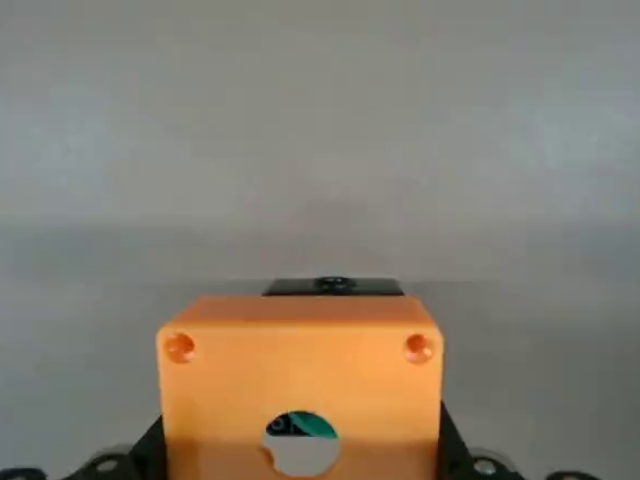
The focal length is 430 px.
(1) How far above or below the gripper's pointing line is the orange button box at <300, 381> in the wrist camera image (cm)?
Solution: 2.6 up
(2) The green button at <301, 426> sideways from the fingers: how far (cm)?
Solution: 0.3 to the left
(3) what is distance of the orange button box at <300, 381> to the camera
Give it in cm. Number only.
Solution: 11.5
